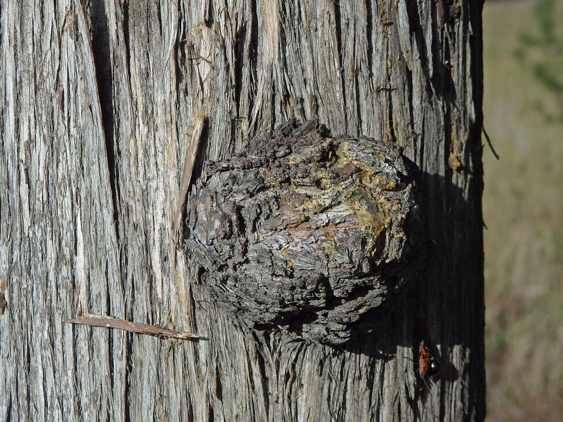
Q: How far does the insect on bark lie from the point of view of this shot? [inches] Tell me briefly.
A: The insect on bark sits about 8.3 inches away.
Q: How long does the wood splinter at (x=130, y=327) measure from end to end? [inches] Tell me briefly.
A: 1.7 inches or so.
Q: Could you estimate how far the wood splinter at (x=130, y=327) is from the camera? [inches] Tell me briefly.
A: About 7.9 inches from the camera.
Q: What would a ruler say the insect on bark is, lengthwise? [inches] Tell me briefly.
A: 0.6 inches end to end.
